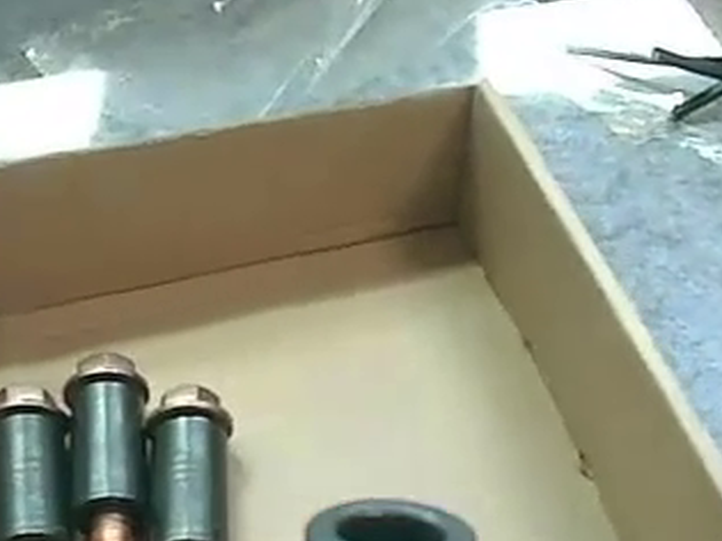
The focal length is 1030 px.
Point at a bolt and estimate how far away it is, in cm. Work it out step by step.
Pixel: (189, 432)
Edge pixels: (154, 518), (225, 518)
Apparent size = 225 - 154 = 71 px
Physical size: about 1.6 cm
Depth = focal length * physical size / apparent size = 1030 * 1.6 / 71 = 23.2 cm
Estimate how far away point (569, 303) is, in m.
0.25
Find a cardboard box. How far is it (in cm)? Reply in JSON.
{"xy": [406, 319], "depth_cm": 29.1}
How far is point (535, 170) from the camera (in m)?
0.26
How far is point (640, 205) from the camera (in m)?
0.33
